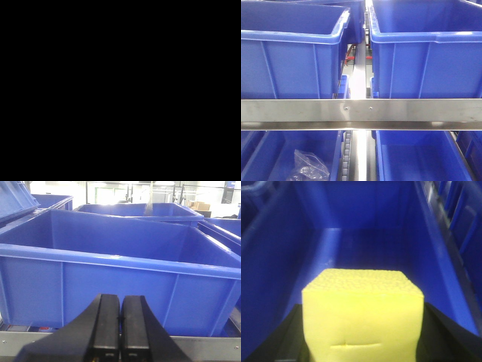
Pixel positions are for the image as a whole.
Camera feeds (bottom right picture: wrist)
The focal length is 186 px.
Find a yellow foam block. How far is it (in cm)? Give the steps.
Location: (363, 316)
Endpoints: (302, 315), (423, 315)
Size in pixels = 423 - 302 = 121 px
True size ~ 5.2 cm
Depth = focal length * true size / size in pixels = 186 * 5.2 / 121 = 8.0 cm
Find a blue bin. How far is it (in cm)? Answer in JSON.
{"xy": [365, 245], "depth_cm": 56.4}
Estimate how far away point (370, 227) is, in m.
0.61
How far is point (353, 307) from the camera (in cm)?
7.8
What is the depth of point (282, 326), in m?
0.09
